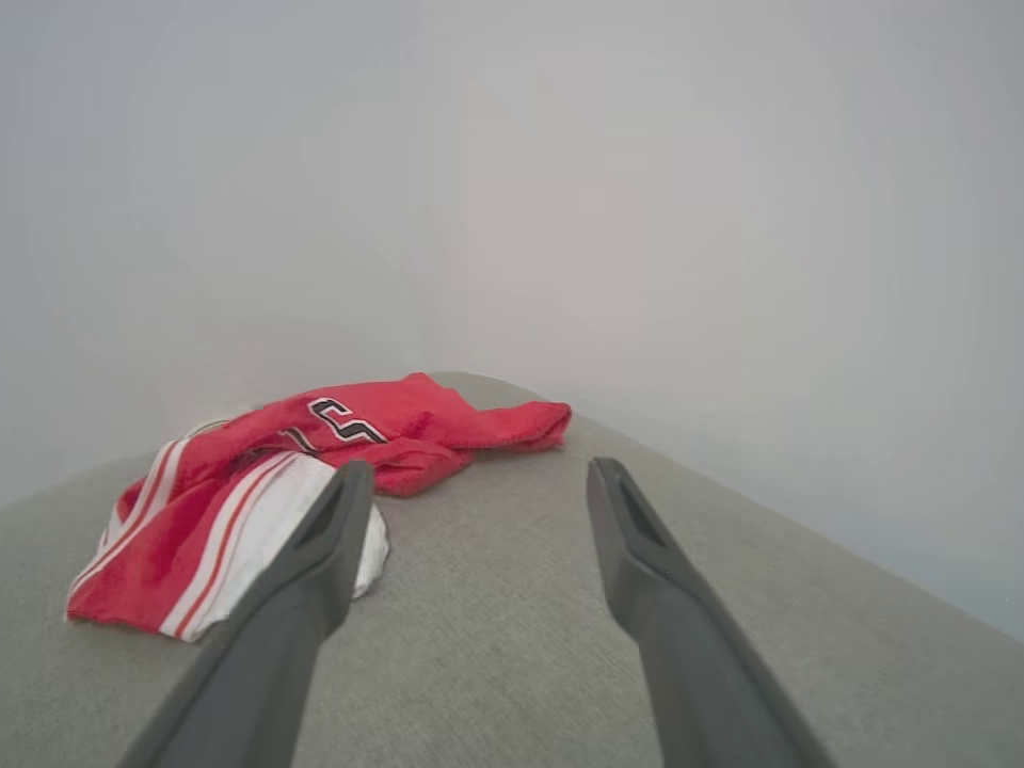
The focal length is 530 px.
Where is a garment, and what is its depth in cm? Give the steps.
Pixel: (205, 518)
Edge pixels: (67, 602), (457, 394)
Apparent size = √((457 - 67)² + (602 - 394)²) = 442 px
Real size ≈ 27.6 cm
Depth = focal length × real size / apparent size = 530 × 27.6 / 442 = 33.1 cm
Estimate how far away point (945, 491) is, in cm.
41.1
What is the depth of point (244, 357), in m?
0.96
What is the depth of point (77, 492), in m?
0.42
